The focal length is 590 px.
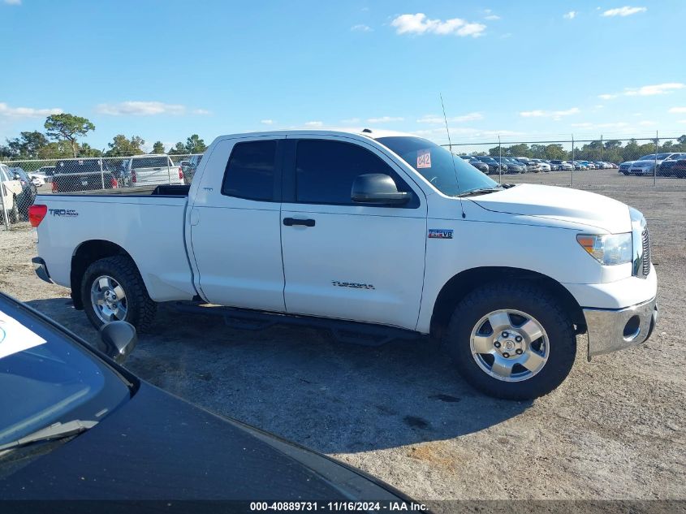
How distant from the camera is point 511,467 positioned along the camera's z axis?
3447 mm

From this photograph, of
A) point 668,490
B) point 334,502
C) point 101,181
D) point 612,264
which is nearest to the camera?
point 334,502

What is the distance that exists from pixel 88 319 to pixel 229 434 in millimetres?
4861

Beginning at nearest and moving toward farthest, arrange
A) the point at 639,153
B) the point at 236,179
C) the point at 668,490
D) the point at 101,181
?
the point at 668,490 → the point at 236,179 → the point at 101,181 → the point at 639,153

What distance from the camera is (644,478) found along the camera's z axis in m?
3.29

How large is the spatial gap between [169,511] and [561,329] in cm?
312

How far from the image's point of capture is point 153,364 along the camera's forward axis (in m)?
5.18

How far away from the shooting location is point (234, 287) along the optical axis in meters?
5.11

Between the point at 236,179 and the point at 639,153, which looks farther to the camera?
the point at 639,153

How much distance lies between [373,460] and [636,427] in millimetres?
1782

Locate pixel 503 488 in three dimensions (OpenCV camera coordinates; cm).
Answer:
(88, 127, 323)

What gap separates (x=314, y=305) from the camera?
4820 mm

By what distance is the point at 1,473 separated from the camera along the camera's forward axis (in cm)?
179

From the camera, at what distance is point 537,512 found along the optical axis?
301cm

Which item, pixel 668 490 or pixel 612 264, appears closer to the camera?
pixel 668 490

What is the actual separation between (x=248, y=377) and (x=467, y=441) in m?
1.93

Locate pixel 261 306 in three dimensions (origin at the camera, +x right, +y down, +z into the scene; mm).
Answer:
(-699, 426, 5074)

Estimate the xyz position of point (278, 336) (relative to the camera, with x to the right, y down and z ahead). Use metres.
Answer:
(-0.64, 0.79, 5.88)

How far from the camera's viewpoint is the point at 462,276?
4.41m

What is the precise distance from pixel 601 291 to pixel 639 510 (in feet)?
4.71

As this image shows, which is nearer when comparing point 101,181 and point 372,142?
point 372,142

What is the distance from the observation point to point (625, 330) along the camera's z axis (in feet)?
13.3

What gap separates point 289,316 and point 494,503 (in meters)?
2.43
